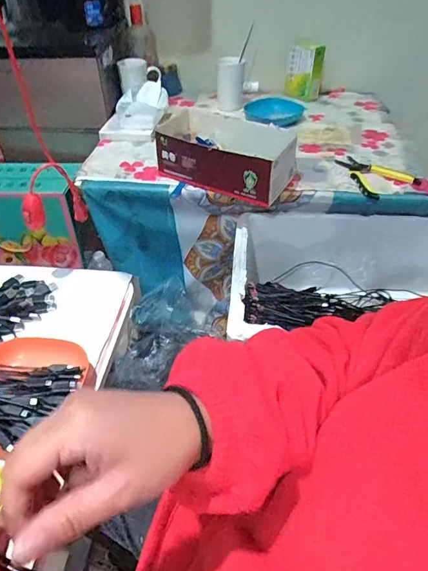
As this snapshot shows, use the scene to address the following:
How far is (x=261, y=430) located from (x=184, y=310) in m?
0.680

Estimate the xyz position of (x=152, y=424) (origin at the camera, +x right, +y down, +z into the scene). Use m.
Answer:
(-0.037, 0.082, 0.242)

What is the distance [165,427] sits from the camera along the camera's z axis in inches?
9.60

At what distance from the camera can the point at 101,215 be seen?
0.853 meters

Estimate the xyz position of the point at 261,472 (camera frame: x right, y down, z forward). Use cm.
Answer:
(3.0, 12.0, 26.4)

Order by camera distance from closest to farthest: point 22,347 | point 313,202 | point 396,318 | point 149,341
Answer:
point 396,318 < point 22,347 < point 313,202 < point 149,341

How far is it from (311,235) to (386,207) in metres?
0.155

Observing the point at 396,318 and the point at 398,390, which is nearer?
the point at 398,390

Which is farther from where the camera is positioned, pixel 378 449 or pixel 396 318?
pixel 396 318

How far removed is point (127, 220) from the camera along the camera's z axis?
862 mm

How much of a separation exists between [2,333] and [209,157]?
447mm

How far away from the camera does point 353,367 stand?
0.337m

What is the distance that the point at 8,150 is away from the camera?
107.4cm

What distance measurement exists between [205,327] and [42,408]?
683 mm

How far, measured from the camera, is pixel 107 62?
1.016 metres

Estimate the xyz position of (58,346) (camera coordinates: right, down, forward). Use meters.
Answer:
(-0.193, 0.076, 0.502)

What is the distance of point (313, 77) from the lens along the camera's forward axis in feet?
3.767

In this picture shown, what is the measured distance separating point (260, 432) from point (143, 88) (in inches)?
37.33

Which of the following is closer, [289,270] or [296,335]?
[296,335]

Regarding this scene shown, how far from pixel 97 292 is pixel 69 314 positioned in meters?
0.052

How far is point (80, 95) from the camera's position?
964 mm

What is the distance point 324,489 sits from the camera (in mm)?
272

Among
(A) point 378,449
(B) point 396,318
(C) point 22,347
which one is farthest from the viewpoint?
(C) point 22,347
